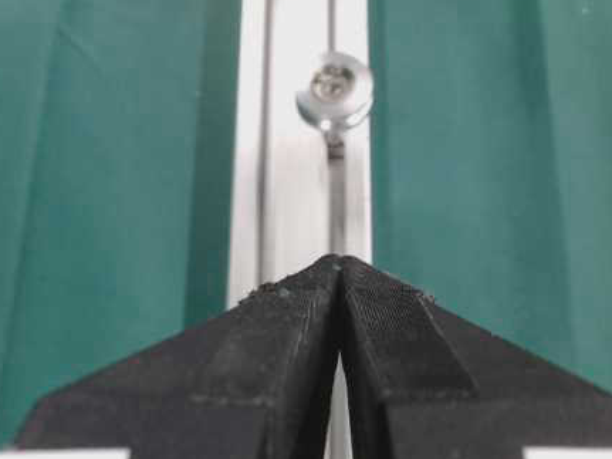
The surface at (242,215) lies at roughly 40.5 centimetres from the camera.
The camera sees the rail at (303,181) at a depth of 41.0 centimetres.
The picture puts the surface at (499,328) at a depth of 38.1 centimetres.
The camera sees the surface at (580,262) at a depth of 39.6 centimetres.
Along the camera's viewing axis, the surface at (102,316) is 39.2 centimetres out.
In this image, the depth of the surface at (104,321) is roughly 39.1 centimetres.
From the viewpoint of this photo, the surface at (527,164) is 42.0 centimetres away.
